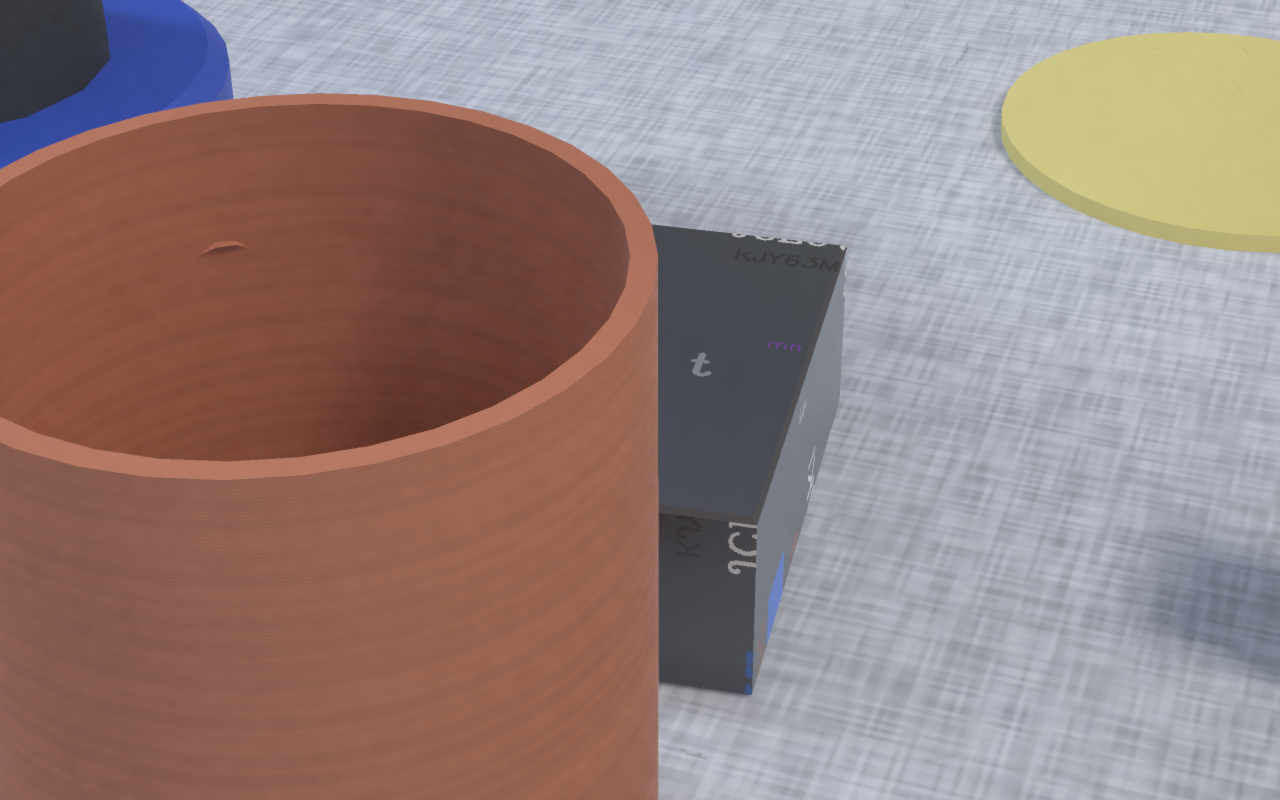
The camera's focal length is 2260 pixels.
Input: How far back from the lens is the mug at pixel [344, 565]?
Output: Around 8.5 inches
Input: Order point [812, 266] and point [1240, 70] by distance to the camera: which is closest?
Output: Point [812, 266]
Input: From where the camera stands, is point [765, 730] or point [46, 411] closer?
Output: Point [46, 411]
